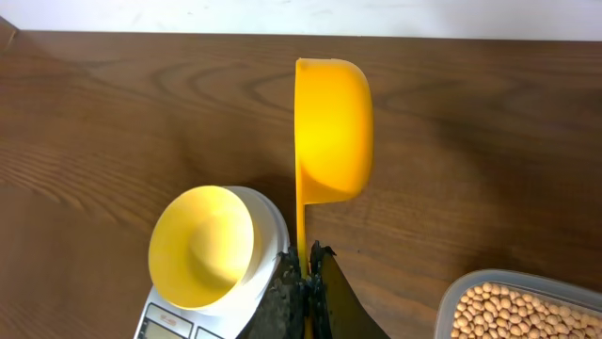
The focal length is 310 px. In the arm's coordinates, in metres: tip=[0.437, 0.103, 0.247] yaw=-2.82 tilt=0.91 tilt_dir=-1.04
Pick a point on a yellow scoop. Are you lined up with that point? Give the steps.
Yellow scoop: pixel (335, 132)
Spot straight below the gripper: (362, 306)
Offset right in the image ≈ 0.015 m, after correcting for the viewing angle (in raw pixels, the point is left of the landing spot)
Offset up in the image ≈ 0.048 m
Image right, in the arm's axes = (cos(yaw), sin(yaw)) = (cos(-2.82), sin(-2.82)) = (-0.949, -0.316)
Image up, in the arm's axes = (-sin(yaw), cos(yaw)) = (0.316, -0.949)
Move = offset right · image right + offset up · image up = 0.015 · (-0.949, -0.316) + 0.048 · (0.316, -0.949) = (0.001, -0.050) m
Target = tip + move = (0.437, 0.103) + (0.001, -0.050) = (0.438, 0.053) m
Length of the move = √(0.001² + (-0.050)²) = 0.050 m
Lined up (within 0.02 m)? 0.050 ≥ 0.02, so no
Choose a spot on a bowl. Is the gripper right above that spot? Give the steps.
Bowl: pixel (203, 246)
Spot straight below the gripper: (362, 306)
Offset right in the image ≈ -0.168 m
Offset up in the image ≈ 0.061 m
Image right, in the arm's axes = (cos(yaw), sin(yaw)) = (cos(-2.82), sin(-2.82)) = (-0.949, -0.316)
Image up, in the arm's axes = (-sin(yaw), cos(yaw)) = (0.316, -0.949)
Move = offset right · image right + offset up · image up = -0.168 · (-0.949, -0.316) + 0.061 · (0.316, -0.949) = (0.179, -0.005) m
Target = tip + move = (0.437, 0.103) + (0.179, -0.005) = (0.616, 0.098) m
Length of the move = √(0.179² + (-0.005)²) = 0.179 m
Lined up (within 0.02 m)? 0.179 ≥ 0.02, so no
